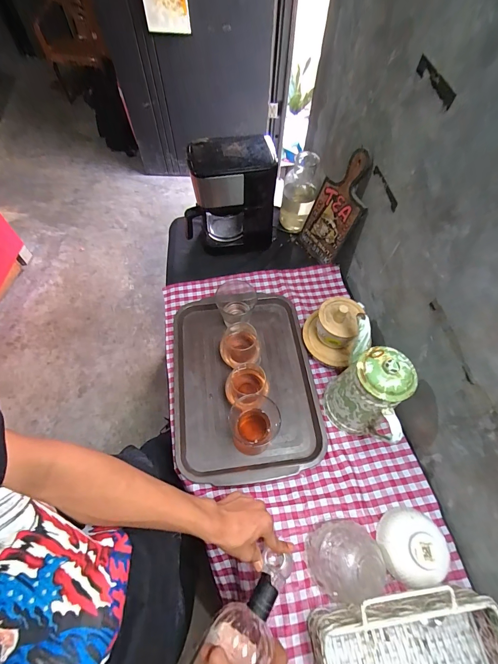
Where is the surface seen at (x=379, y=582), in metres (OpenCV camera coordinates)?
(0.192, 0.368, 0.444)

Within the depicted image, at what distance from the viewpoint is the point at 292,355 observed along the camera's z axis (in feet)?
2.350

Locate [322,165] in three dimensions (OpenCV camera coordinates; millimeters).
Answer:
(226, -515, 930)

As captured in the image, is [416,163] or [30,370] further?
[30,370]

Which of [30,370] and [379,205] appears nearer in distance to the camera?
[379,205]

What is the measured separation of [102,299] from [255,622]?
4.707 ft

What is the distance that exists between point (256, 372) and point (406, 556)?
0.388m

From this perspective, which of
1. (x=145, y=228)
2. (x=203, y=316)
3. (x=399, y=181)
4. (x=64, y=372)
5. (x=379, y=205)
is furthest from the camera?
(x=145, y=228)

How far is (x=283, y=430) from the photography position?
2.096 ft

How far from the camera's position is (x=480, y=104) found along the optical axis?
1.295 ft

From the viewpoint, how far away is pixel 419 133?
1.685 feet

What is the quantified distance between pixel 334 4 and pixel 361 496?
1253 mm

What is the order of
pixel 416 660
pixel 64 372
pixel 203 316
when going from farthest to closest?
pixel 64 372 → pixel 203 316 → pixel 416 660

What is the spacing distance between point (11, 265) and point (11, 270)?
0.032 m

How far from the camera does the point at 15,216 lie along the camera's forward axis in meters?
1.557

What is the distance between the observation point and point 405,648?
44.8cm

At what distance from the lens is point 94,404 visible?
1.323 metres

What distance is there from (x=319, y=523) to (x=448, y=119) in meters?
0.678

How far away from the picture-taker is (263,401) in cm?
62.8

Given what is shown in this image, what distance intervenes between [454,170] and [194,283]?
1.917 feet

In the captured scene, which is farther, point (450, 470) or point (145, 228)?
point (145, 228)

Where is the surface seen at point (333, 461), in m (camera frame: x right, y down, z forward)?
(0.167, 0.257, 0.597)

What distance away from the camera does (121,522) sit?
13.23 inches
